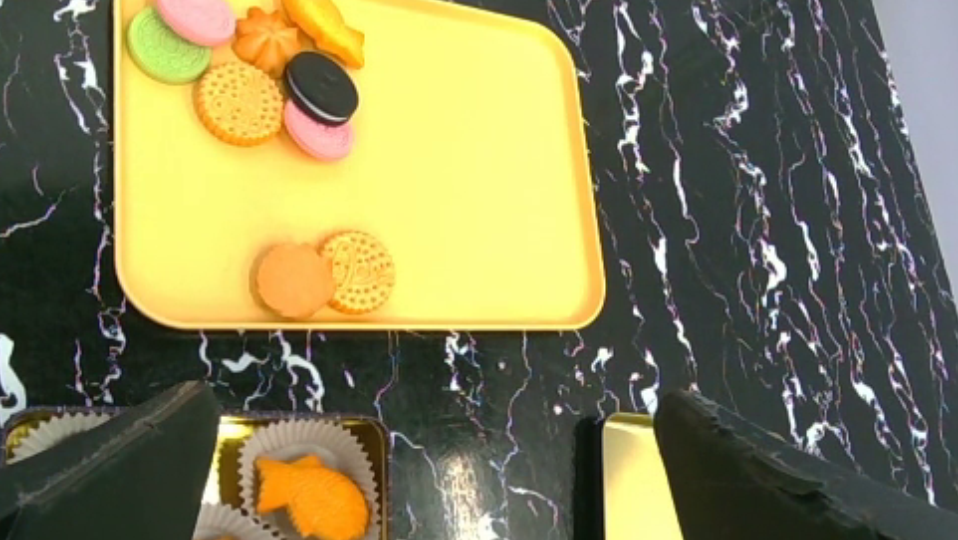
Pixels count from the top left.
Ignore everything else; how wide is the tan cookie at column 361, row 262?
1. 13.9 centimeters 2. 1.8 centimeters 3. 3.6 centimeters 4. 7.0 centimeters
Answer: 3
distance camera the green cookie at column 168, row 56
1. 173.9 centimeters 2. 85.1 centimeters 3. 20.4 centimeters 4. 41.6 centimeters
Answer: 4
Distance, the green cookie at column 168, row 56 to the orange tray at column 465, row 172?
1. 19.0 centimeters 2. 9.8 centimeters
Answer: 1
